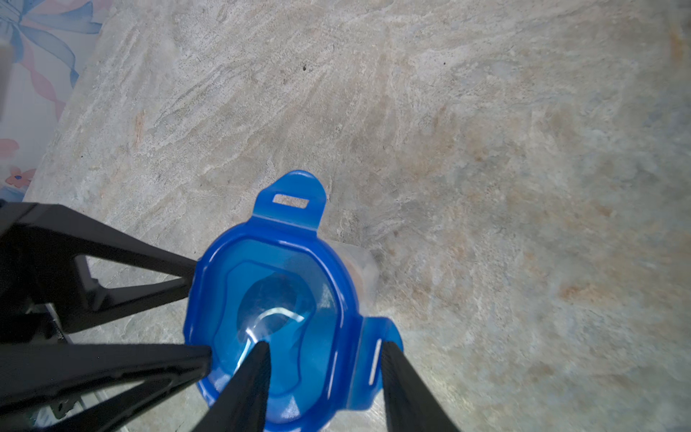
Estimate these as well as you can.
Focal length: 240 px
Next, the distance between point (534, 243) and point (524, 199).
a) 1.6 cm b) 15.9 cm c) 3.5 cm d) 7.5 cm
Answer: c
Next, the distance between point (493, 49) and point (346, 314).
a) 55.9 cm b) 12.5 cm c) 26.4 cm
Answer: c
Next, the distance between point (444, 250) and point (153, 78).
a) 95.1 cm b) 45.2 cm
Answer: b
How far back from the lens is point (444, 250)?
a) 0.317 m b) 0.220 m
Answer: b
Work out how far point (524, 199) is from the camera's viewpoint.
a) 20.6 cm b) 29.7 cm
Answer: a
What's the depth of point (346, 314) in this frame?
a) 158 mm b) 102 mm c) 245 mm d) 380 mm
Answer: b
